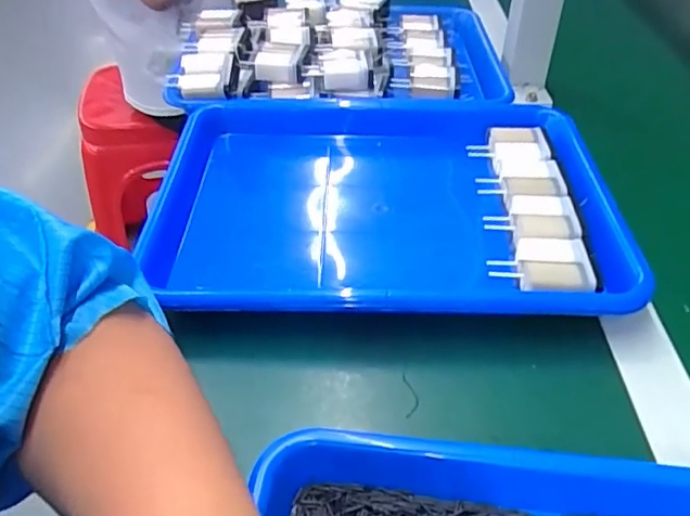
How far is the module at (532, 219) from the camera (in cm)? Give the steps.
Edges: (483, 217), (579, 220)
Real size: about 6.9 cm
Size in the image = sqrt((579 - 483)^2 + (220 - 217)^2) = 96 px
Focal length: about 610 px
Distance from the camera = focal length * real size / size in the image = 610 * 6.9 / 96 = 43.8 cm
